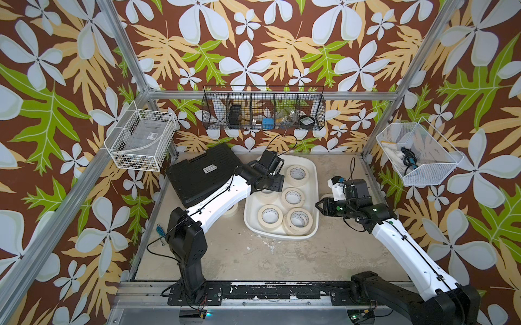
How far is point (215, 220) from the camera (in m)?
0.509
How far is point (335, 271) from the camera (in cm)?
81.5
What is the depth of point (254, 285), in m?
0.782
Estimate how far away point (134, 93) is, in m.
0.884
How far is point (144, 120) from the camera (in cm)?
87.0
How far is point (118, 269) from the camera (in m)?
0.768
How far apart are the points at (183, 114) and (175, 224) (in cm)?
76.8
